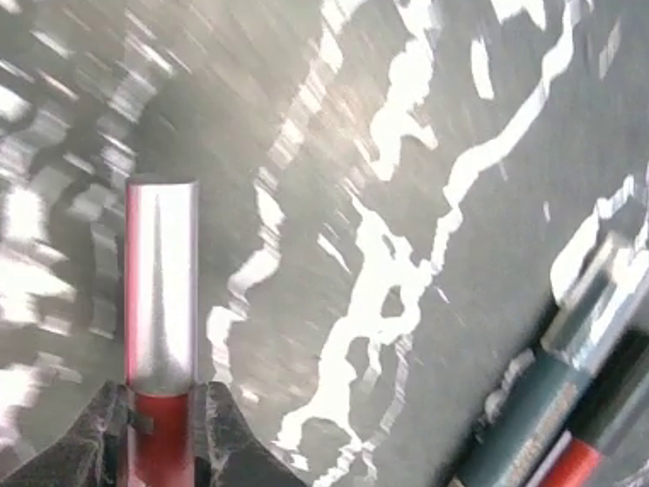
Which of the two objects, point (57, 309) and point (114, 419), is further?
point (57, 309)

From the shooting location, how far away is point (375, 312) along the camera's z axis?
0.724 feet

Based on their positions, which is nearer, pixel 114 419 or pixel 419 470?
pixel 114 419

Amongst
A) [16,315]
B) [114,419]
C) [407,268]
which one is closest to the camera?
[114,419]

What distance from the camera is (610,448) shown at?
0.233 m

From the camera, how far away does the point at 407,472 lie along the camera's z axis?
0.234m

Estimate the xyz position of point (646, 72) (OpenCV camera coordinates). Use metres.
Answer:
(0.087, -0.046, 0.224)

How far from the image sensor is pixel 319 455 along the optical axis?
227 millimetres

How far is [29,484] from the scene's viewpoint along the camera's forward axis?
3.30 inches

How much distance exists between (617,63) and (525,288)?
0.216 ft

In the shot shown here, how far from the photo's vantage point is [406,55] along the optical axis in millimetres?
208

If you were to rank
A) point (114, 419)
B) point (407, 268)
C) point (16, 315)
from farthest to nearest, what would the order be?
1. point (407, 268)
2. point (16, 315)
3. point (114, 419)

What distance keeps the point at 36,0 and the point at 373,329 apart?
0.129 metres

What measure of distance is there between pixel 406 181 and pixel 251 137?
0.149 ft

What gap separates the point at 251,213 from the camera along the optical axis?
0.207 m

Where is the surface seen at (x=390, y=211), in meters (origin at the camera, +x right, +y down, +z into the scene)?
(0.018, -0.008, 0.216)

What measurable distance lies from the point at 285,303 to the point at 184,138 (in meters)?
0.055

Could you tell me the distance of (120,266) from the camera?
0.660ft

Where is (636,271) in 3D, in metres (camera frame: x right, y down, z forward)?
(0.086, 0.009, 0.224)

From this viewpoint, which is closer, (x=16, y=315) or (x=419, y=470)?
(x=16, y=315)

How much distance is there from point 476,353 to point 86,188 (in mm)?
125

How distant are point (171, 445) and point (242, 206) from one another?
8.1 centimetres

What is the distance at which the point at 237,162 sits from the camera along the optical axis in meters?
0.203
